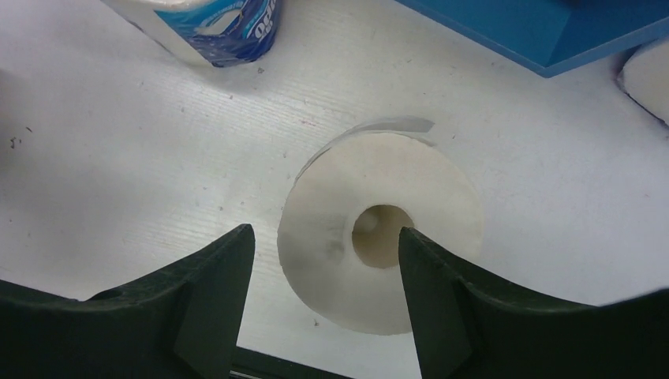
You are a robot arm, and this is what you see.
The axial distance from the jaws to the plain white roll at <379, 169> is 4.1 centimetres.
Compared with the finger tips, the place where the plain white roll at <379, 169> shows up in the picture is higher.
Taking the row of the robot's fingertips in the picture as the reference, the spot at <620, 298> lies below it.
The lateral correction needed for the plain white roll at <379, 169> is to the right.
